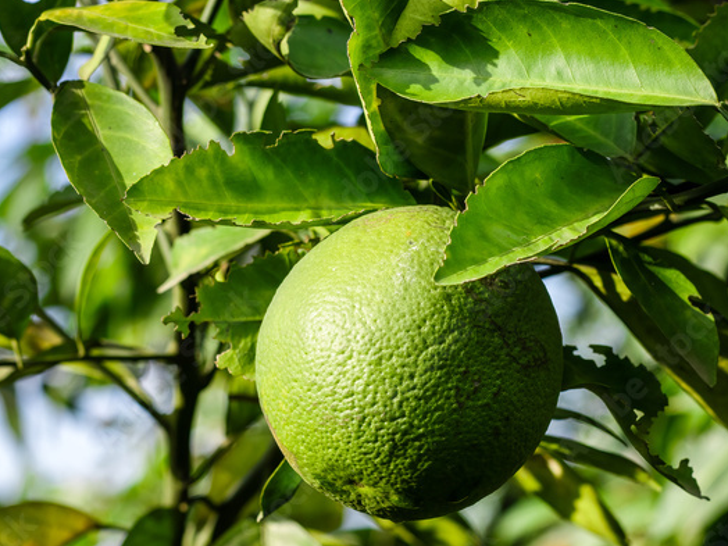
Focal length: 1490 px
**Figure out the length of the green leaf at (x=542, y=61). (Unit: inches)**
3.0 inches

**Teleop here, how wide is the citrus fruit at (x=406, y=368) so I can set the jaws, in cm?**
7.2 centimeters

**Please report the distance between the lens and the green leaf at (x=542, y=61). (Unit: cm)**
34.4 centimeters

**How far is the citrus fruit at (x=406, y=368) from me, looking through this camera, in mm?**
351 millimeters

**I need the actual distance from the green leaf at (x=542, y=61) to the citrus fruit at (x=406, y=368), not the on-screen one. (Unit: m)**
0.078 meters

